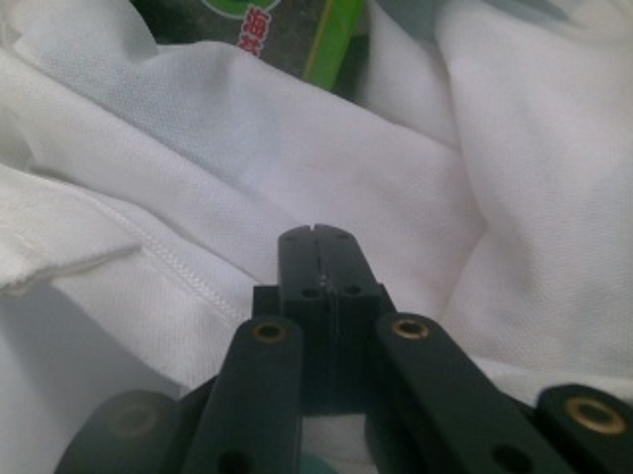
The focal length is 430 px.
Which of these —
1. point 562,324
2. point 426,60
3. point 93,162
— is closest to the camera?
point 562,324

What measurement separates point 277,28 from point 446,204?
0.273 ft

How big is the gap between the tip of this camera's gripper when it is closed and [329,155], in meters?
0.042

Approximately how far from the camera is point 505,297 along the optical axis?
10.7 centimetres

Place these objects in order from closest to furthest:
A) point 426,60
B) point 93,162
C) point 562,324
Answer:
point 562,324 → point 93,162 → point 426,60

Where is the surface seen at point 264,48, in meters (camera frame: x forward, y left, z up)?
(0.152, 0.019, 0.068)

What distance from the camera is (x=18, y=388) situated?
13.3 centimetres

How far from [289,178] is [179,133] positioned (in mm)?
38

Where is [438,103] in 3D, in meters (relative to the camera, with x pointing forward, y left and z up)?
(0.139, -0.038, 0.042)

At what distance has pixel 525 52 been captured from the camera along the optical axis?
0.136m

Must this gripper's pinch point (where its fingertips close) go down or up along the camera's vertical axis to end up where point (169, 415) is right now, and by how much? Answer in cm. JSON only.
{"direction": "down", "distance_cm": 1.7}

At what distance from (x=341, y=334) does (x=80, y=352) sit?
108mm

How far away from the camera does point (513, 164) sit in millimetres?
117

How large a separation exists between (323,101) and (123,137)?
6.4cm

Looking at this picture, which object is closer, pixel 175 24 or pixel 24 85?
pixel 24 85

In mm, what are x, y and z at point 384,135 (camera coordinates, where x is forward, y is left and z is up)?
(135, -21, 31)

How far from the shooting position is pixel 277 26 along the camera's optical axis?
0.488ft

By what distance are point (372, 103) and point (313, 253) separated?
0.084 meters

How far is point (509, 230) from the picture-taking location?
11.3cm

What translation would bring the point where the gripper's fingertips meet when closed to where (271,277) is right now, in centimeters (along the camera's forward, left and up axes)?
(0.9, 1.1, -0.5)

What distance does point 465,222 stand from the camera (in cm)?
12.9

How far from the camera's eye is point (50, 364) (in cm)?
13.8

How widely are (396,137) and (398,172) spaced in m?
0.011

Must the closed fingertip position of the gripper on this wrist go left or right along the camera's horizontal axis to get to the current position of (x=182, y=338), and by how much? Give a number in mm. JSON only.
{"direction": "left", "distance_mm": 28}

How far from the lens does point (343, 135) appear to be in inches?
5.42

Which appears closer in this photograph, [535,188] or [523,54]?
[535,188]
